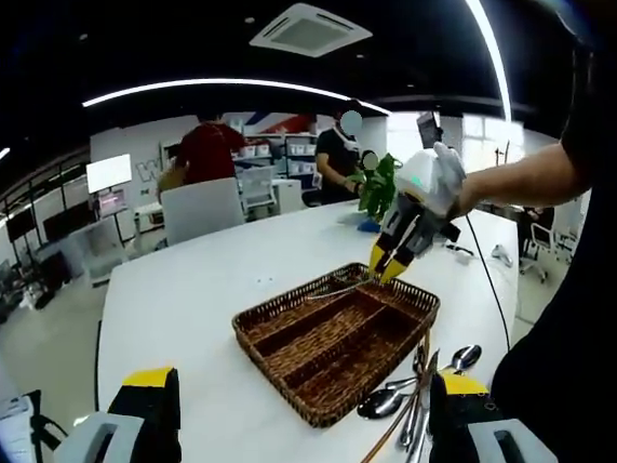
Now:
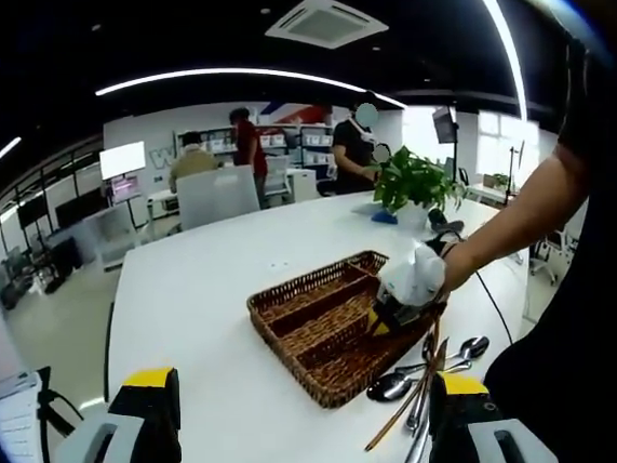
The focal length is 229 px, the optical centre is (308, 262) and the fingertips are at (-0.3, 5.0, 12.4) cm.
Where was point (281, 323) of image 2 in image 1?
[267, 342]
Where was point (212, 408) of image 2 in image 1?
[202, 429]
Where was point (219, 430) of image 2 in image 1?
[211, 451]
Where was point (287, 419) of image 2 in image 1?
[278, 440]
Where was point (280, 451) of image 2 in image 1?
out of view
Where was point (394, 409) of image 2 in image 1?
[387, 426]
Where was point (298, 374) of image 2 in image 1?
[287, 395]
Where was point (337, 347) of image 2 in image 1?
[325, 366]
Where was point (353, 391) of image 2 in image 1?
[344, 410]
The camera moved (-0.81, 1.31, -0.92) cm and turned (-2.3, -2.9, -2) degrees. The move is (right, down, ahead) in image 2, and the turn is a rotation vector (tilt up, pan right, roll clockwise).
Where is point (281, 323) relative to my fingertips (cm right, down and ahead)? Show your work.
Same point in image 1: (267, 342)
Lens distortion: small
Corrected for the turn = (267, 342) rotated by (2.3, 2.9, 2) degrees = (277, 330)
Disparity in y = 330 - 323 = 7 px, too small to triangulate
Depth ~ 38.5 cm
Right of the camera ~ -4.7 cm
Down from the camera ~ 10.6 cm
From the fingertips = (right, down, depth) - fingertips = (-4.7, 10.6, 38.5) - (-0.3, 5.0, 12.4) = (-4.4, 5.6, 26.1) cm
Is that point where the fingertips would close? no
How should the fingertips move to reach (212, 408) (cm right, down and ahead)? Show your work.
Same point in image 1: (202, 429)
Lens distortion: too large to triangulate
Depth ~ 25.8 cm
Right of the camera ~ -13.8 cm
Down from the camera ~ 20.8 cm
From the fingertips = (right, down, depth) - fingertips = (-13.8, 20.8, 25.8) - (-0.3, 5.0, 12.4) = (-13.5, 15.8, 13.4) cm
Is that point where the fingertips would close? no
